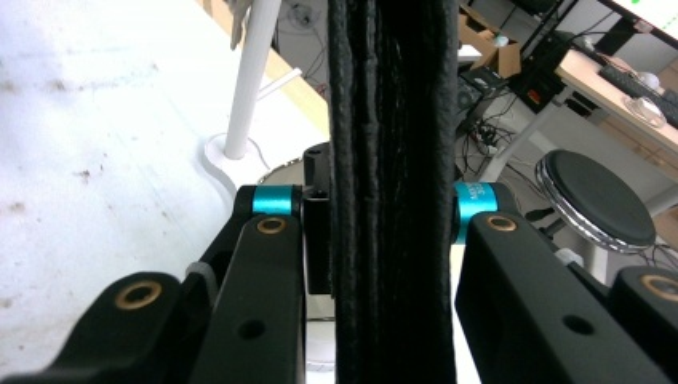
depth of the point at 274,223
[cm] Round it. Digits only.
8

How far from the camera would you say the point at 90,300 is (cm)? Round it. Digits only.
24

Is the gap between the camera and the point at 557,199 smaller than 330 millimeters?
No.

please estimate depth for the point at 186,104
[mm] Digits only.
388

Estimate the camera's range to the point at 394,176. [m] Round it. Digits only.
0.07

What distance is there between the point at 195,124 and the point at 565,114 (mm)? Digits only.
1554

